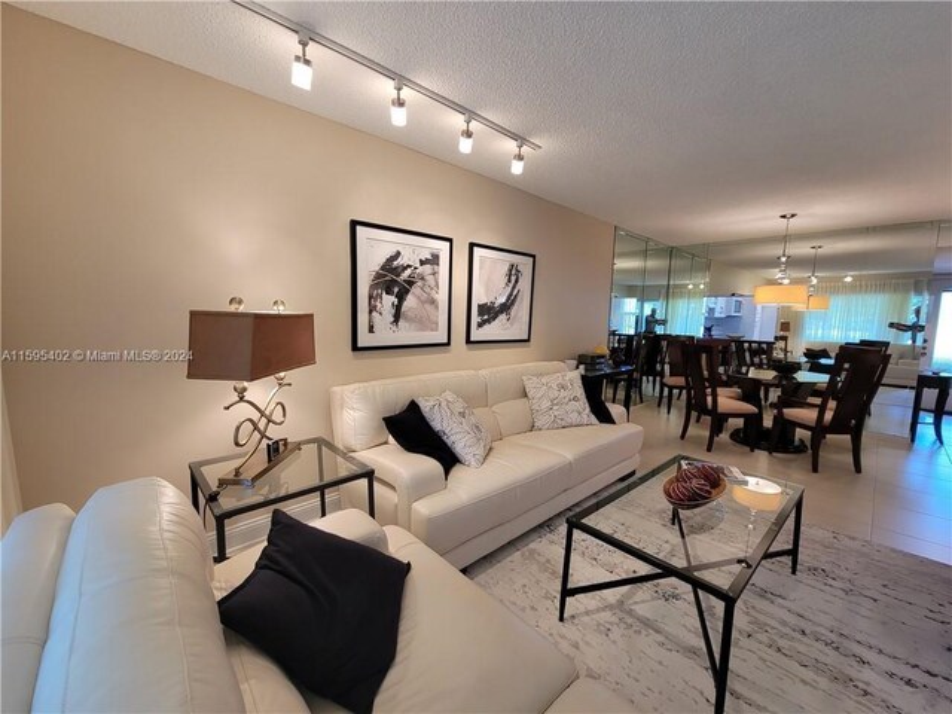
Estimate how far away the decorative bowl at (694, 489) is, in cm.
192.9
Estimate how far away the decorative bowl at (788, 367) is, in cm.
403.9
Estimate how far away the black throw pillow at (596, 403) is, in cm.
336.1
